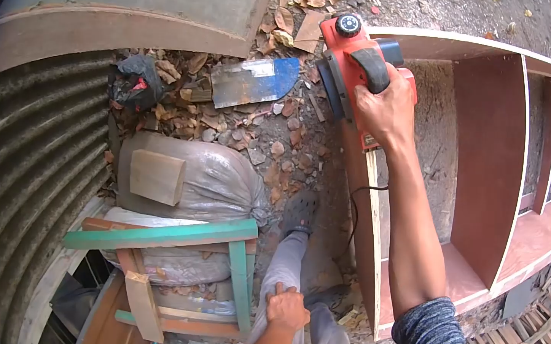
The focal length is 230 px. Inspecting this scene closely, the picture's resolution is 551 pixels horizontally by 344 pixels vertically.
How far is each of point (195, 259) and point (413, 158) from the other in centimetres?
81.7

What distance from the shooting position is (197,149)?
29.75 inches

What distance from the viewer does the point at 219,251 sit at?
79.0cm

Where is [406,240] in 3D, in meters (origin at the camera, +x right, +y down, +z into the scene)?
(0.171, 0.090, 0.262)

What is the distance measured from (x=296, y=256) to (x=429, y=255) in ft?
1.885

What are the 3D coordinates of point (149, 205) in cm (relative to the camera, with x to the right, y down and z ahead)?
(-48.4, 11.8, 79.6)

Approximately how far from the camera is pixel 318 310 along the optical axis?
981 mm

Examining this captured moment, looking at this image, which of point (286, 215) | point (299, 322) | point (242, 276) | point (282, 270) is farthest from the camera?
point (286, 215)

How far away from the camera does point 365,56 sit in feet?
0.894

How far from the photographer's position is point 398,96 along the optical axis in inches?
10.07

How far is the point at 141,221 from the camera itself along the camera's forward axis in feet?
2.437

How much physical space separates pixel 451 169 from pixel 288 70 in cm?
82.8

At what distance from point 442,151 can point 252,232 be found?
0.847 m

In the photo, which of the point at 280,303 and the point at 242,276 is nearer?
the point at 280,303

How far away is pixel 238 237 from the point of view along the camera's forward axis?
68.1 centimetres

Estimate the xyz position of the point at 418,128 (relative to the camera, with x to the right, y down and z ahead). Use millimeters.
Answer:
(568, -186, 803)

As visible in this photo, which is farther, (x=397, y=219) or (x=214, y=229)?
(x=214, y=229)

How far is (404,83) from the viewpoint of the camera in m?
0.255

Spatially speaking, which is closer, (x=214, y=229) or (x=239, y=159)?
(x=214, y=229)

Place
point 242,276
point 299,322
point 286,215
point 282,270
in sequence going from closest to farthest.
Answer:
point 299,322, point 282,270, point 242,276, point 286,215

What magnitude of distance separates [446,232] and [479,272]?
32.4 centimetres

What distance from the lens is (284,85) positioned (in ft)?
2.605

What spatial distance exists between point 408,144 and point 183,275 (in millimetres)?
931
